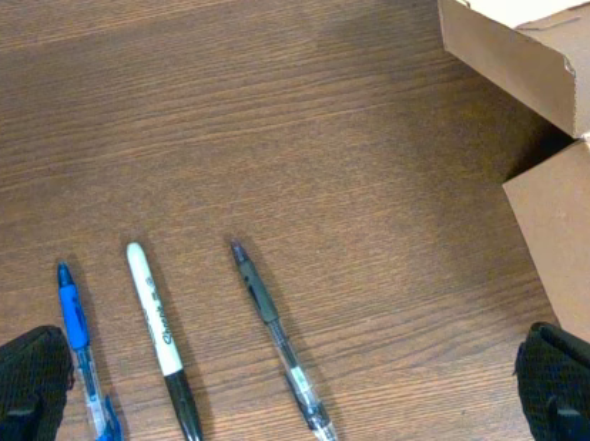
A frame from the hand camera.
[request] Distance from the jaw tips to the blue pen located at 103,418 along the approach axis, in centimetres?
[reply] 12.1 centimetres
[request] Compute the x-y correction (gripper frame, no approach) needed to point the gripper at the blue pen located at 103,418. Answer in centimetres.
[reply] Left: 12.3 centimetres, then down: 18.3 centimetres
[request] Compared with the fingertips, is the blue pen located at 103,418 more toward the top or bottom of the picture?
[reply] Bottom
